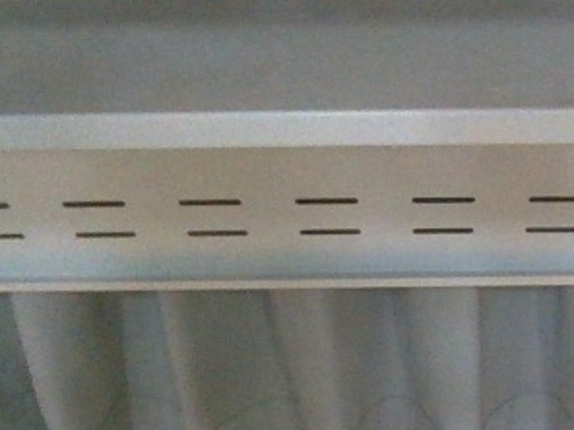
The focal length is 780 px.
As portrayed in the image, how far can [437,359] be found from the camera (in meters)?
0.658

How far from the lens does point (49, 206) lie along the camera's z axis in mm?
592

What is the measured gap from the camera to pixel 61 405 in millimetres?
700

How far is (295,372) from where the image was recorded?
68.9 centimetres

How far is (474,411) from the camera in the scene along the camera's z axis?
0.648m

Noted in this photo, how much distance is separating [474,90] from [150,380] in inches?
16.86

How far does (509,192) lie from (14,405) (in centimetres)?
52.2

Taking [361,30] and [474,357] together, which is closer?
[361,30]

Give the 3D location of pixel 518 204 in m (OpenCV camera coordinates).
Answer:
(0.169, -0.008, 0.551)

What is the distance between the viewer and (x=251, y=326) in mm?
703

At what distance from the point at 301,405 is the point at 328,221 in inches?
8.07

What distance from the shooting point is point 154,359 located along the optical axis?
28.29 inches

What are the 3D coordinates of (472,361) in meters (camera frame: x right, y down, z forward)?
(0.159, 0.126, 0.647)

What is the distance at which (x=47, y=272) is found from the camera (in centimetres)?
64.9

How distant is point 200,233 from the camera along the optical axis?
1.955 ft

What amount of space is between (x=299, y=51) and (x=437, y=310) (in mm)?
274

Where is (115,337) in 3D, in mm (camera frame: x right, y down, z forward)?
(-153, 113, 726)

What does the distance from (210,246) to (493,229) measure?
0.217 meters

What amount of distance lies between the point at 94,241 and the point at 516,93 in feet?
1.133
